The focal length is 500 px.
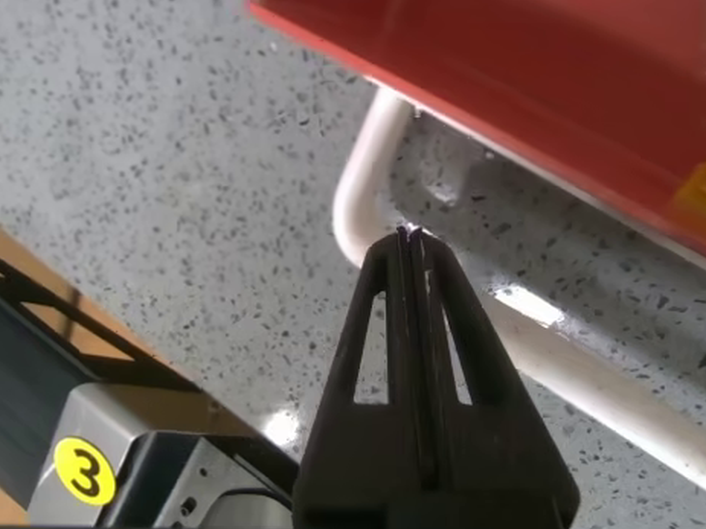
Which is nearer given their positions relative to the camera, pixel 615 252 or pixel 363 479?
pixel 363 479

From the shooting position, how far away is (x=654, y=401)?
12.3 cm

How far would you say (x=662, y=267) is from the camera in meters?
0.135

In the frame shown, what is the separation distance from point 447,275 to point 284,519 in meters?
0.249

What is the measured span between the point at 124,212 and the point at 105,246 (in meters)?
0.022

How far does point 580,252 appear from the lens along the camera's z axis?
5.63 inches

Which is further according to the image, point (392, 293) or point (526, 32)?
point (526, 32)

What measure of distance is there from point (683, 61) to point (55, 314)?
0.354 meters

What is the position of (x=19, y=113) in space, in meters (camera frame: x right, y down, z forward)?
(-0.145, -0.066, 0.219)

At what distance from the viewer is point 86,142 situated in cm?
20.9

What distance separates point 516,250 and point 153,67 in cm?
14.5

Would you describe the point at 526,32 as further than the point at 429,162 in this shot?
No

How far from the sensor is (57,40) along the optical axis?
0.650 ft

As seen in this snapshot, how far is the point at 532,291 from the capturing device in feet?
0.499

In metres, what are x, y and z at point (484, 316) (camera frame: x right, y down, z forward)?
(0.026, 0.010, 0.096)

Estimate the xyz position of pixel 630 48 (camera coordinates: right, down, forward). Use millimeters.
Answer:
(69, -54, 120)

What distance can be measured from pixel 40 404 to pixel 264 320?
21.7cm

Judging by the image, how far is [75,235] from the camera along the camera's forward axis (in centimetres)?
22.9

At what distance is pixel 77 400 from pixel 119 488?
2.52 inches

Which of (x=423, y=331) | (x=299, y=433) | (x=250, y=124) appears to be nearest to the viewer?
(x=423, y=331)

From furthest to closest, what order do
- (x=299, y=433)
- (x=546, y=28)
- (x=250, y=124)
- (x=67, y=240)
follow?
(x=67, y=240), (x=299, y=433), (x=250, y=124), (x=546, y=28)

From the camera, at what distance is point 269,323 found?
199 millimetres

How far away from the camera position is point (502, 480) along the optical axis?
6.5 cm
